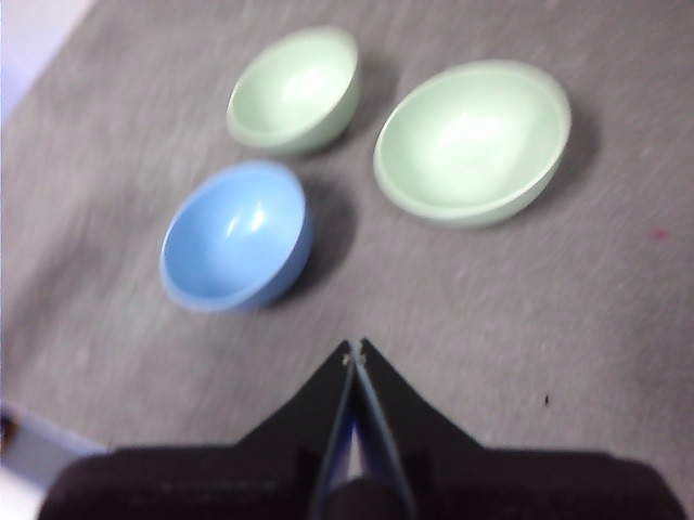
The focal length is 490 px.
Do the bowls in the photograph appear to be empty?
Yes, the bowls appear to be empty.
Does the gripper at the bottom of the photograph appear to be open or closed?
The gripper appears to be closed, with its fingertips nearly touching.
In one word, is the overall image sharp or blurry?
Blurry
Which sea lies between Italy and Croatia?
The Adriatic Sea
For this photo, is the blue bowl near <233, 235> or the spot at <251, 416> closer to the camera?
the spot at <251, 416>
